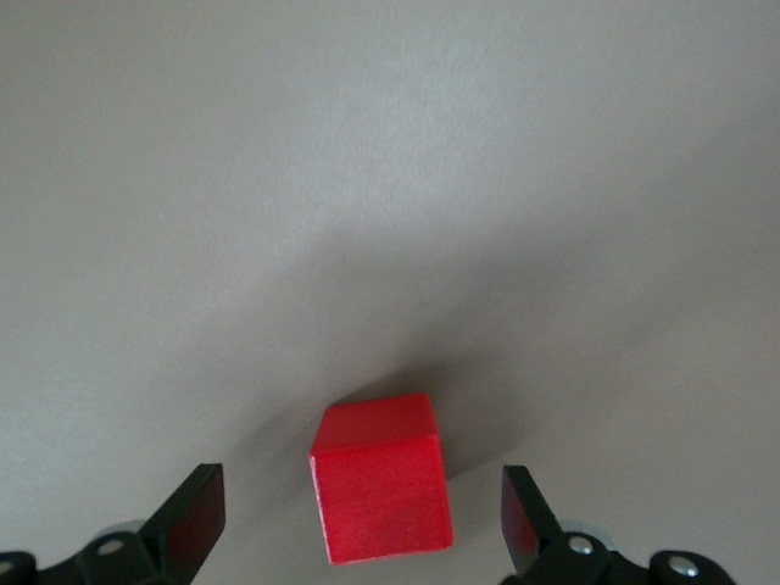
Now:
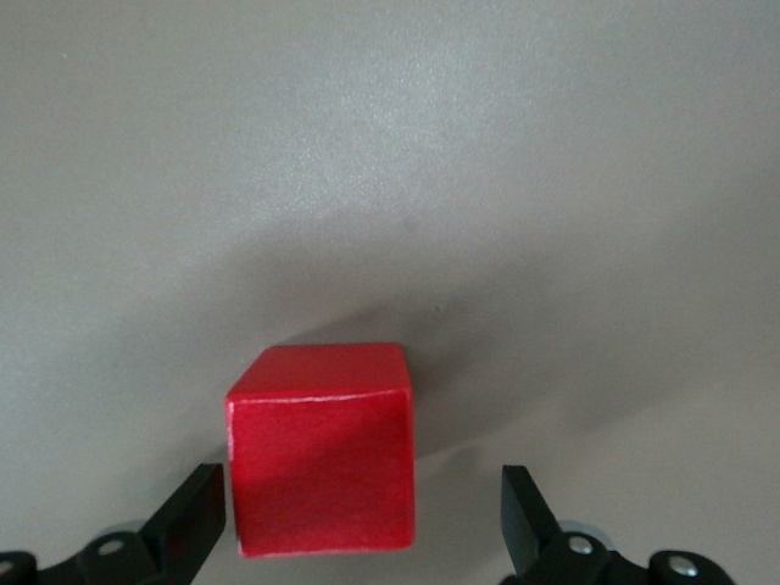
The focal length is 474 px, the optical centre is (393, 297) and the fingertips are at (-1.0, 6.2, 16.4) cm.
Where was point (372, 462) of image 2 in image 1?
[416, 489]
